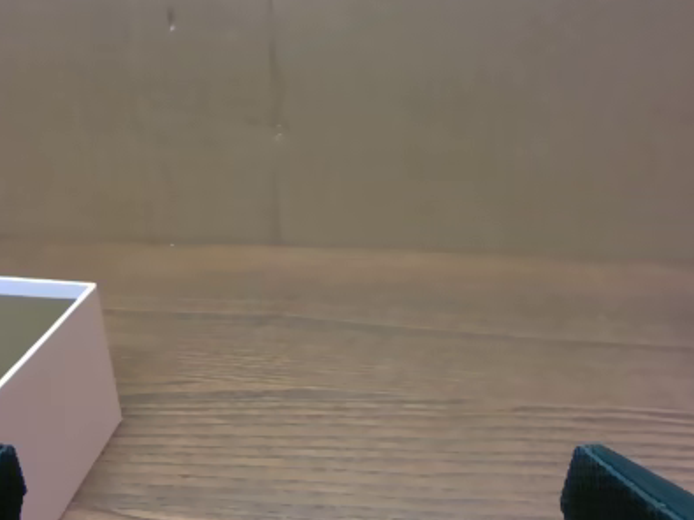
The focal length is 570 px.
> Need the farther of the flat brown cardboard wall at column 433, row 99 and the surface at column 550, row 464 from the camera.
The flat brown cardboard wall at column 433, row 99.
